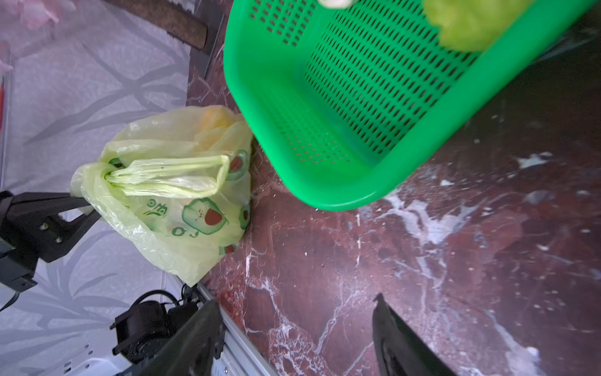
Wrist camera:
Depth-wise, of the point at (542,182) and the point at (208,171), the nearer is the point at (542,182).
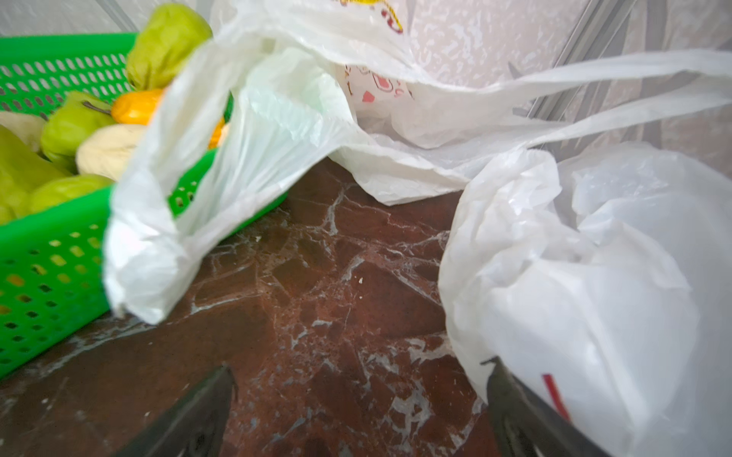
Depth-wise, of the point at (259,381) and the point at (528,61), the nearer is the point at (259,381).
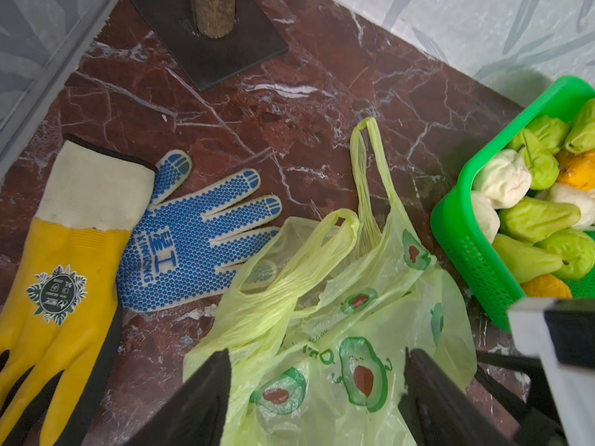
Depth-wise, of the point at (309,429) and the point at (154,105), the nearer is the point at (309,429).
